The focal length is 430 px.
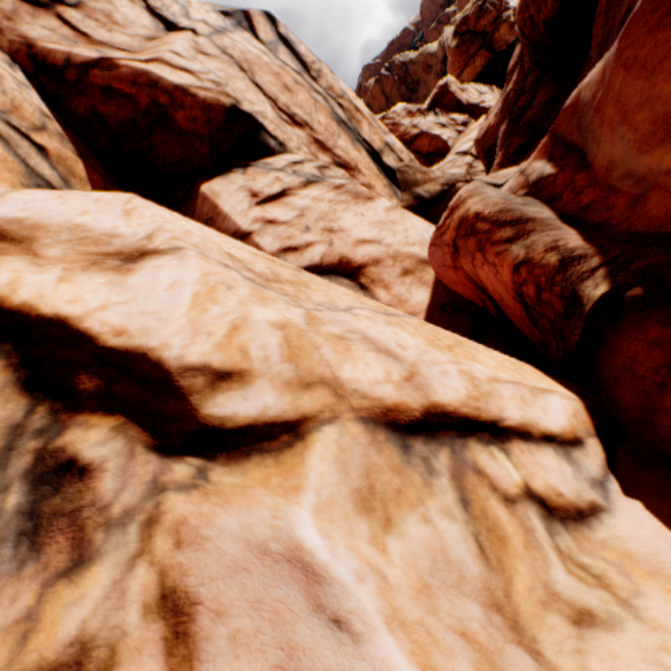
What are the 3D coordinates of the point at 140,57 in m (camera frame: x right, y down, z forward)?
(-5.77, -8.35, 13.73)

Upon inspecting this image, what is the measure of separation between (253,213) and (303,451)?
930 cm

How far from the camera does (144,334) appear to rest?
466cm

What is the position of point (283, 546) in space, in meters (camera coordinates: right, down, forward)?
(-0.33, 1.37, 2.79)

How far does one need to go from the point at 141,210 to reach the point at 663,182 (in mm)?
7135

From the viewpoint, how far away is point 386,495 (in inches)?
133

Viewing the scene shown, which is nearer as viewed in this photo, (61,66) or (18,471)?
(18,471)

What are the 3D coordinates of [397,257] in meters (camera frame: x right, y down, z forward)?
(1.53, -1.87, 10.31)

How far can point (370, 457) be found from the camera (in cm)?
360

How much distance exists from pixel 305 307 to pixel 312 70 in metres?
18.3

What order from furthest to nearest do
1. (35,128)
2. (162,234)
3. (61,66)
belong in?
(61,66)
(35,128)
(162,234)

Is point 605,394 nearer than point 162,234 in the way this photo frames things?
Yes

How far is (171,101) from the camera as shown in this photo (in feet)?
42.1

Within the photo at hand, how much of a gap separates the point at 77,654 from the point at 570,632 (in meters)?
2.90

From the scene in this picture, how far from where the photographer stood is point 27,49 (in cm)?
1273

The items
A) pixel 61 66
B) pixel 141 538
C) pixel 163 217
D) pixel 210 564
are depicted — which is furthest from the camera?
pixel 61 66

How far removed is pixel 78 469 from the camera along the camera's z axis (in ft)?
11.2

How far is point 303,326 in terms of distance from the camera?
4982 millimetres

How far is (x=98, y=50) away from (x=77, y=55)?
35.4 inches

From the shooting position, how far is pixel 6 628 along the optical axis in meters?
2.51

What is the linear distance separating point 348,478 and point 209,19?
19058 mm

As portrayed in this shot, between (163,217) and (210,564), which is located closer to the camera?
(210,564)

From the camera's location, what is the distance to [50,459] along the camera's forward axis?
3507 mm
